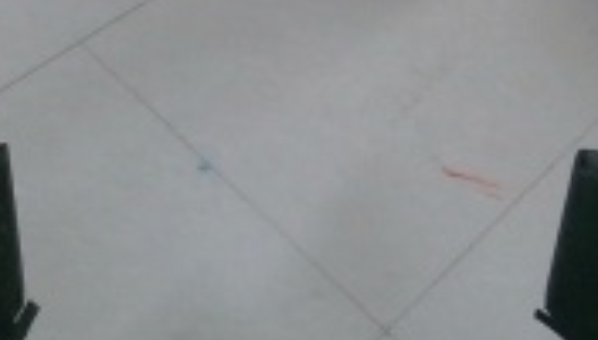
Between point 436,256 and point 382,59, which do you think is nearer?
point 436,256

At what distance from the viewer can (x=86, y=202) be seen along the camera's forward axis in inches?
5.70

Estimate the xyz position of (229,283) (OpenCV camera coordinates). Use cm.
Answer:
(-1.4, 2.2, 14.0)

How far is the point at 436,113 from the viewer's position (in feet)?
0.565

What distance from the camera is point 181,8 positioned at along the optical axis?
0.177 meters

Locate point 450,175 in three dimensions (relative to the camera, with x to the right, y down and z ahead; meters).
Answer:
(0.032, 0.002, 0.163)

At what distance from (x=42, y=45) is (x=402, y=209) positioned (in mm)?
87

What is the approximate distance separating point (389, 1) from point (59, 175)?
0.301 ft

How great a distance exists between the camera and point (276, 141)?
161mm

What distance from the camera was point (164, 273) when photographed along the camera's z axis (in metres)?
0.139

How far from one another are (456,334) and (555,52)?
82 millimetres

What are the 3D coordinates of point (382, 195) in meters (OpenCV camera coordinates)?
(0.017, 0.006, 0.158)

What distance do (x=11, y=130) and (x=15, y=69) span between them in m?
0.016

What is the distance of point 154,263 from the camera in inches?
5.51

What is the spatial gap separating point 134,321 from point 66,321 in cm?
1.2

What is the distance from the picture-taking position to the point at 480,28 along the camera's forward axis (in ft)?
0.621

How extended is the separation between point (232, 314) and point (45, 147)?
53 millimetres

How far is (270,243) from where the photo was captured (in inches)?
5.78

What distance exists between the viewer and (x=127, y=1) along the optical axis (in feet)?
0.576
